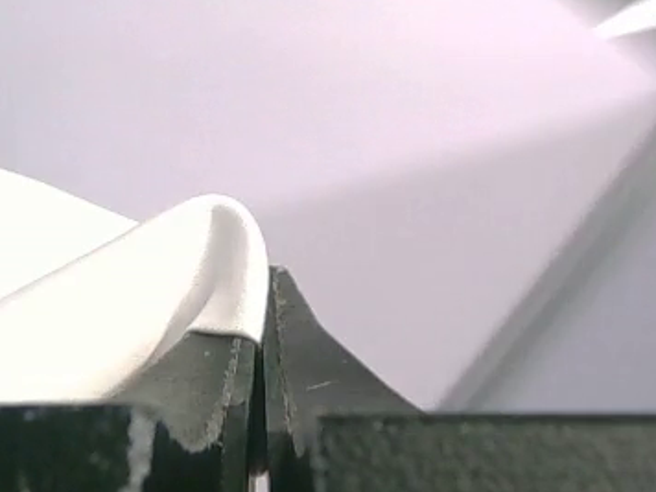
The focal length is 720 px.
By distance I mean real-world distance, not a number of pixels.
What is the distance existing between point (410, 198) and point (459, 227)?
59 mm

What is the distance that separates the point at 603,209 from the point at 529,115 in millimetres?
121

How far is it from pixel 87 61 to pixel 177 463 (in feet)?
2.266

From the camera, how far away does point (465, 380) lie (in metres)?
0.773

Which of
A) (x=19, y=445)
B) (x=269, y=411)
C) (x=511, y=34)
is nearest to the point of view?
(x=19, y=445)

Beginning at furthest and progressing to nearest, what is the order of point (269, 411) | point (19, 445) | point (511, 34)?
point (511, 34), point (269, 411), point (19, 445)

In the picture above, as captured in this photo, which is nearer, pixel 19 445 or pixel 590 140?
pixel 19 445

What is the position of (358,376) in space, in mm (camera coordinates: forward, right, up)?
(92, 4, -16)

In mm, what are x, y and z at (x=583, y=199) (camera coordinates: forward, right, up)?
(730, 250, 46)

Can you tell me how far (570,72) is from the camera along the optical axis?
0.700 m

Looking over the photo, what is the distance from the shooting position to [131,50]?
0.668 meters

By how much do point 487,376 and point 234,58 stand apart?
414 mm

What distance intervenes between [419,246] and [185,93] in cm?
27.6

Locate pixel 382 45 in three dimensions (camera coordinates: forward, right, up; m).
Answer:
(0.681, 0.051, 0.191)

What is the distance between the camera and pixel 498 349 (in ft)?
2.512

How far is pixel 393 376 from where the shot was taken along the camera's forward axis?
0.768 m

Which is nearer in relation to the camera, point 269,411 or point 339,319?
point 269,411

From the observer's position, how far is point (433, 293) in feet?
2.448

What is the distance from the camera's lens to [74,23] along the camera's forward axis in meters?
0.658

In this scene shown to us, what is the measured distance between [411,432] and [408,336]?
730mm

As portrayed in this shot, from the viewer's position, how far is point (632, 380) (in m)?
0.778

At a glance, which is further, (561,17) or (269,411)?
(561,17)

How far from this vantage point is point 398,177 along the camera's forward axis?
71.4cm
